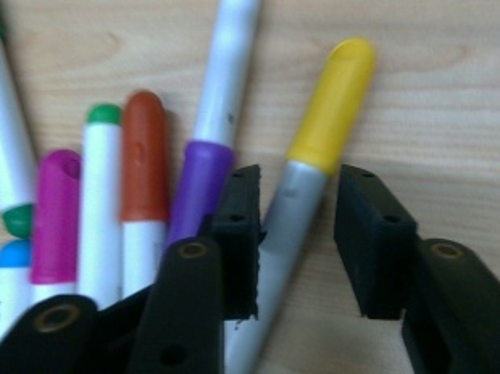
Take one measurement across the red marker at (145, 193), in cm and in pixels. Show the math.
True size ≈ 1.5 cm
Edge pixels: (123, 193), (168, 193)
Size in the image = 168 − 123 = 45 px
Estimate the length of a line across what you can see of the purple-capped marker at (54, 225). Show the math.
True size ≈ 1.4 cm
Edge pixels: (35, 225), (78, 227)
Size in the image = √((78 − 35)² + (227 − 225)²) = 43 px
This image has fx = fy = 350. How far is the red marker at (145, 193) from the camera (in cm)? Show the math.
Depth = focal length × true size / size in the image = 350 × 1.5 / 45 = 11.7 cm
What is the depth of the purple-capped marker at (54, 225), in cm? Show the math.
Depth = focal length × true size / size in the image = 350 × 1.4 / 43 = 11.4 cm
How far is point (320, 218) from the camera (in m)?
0.120
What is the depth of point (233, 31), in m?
0.122
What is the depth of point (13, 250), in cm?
12.2
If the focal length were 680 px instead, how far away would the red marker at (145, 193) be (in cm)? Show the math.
Depth = focal length × true size / size in the image = 680 × 1.5 / 45 = 22.7 cm
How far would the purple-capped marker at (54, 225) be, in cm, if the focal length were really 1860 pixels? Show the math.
Depth = focal length × true size / size in the image = 1860 × 1.4 / 43 = 60.6 cm
